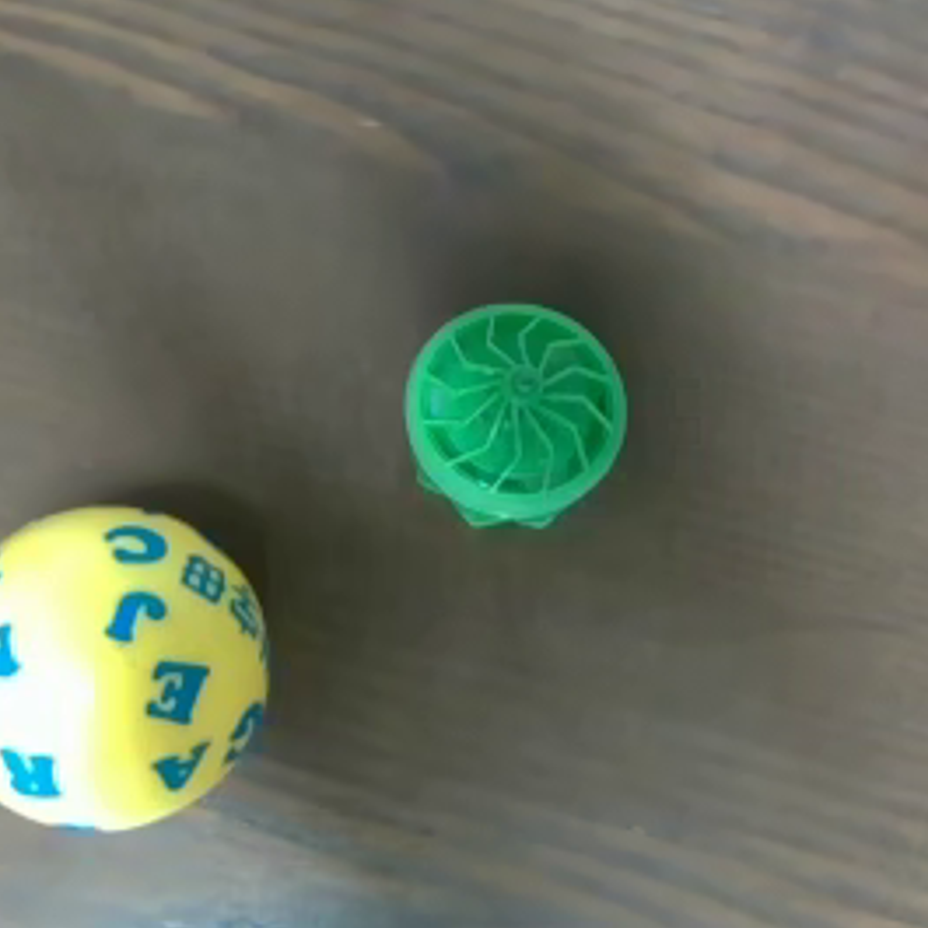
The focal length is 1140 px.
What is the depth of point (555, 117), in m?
0.312
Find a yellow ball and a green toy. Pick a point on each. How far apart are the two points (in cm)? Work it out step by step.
Yellow ball: at (99, 653), depth ≈ 20.6 cm
Green toy: at (513, 383), depth ≈ 26.2 cm
Gap in the image plane ≈ 9.7 cm
Depth gap = 26.2 − 20.6 = 5.6 cm
Total distance = √(gap in the image plane² + depth gap²) = √(9.7² + 5.6²) = 11.2 cm
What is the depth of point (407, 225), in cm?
30.1
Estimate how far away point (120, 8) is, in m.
0.310
